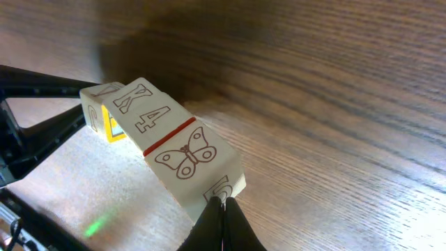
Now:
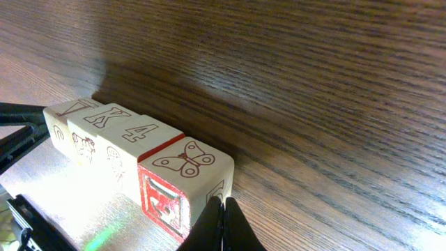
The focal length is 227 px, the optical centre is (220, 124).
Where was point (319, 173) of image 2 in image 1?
[326, 102]
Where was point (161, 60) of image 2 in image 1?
[188, 20]
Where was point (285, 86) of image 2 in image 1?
[300, 31]
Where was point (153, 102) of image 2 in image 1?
[177, 60]
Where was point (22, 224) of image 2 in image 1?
[9, 218]
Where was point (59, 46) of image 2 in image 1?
[77, 17]
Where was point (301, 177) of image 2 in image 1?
[311, 108]
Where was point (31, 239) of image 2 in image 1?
[22, 230]
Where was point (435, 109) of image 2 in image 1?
[411, 36]
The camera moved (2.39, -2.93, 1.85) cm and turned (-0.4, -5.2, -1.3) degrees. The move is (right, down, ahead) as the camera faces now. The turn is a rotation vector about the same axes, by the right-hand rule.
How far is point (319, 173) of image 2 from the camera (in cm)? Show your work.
Match in image 1: (326, 102)
Lens distortion: small
Corrected for the turn = (326, 102) rotated by (0.4, 5.2, 1.3) degrees = (353, 102)
Parallax in y = 102 - 173 = -71 px
Pixels from centre = 102 - 124 = -22 px
Depth = (focal length * move down - pixels from centre * move ahead) / parallax = (227 * (-2.93) - (-22) * 1.85) / (-71) = (-665.11 - (-40.7)) / (-71) = -624.41 / (-71) = 8.8 cm
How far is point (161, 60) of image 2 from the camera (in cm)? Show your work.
Match in image 1: (188, 20)
Lens distortion: small
Corrected for the turn = (188, 20) rotated by (0.4, 5.2, 1.3) degrees = (211, 18)
Parallax in x = 211 - 161 = 50 px
Pixels from centre = 211 - 220 = -9 px
Depth = (focal length * move right - pixels from centre * move ahead) / parallax = (227 * 2.39 - (-9) * 1.85) / 50 = (542.53 - (-16.65)) / 50 = 559.18 / 50 = 11.2 cm
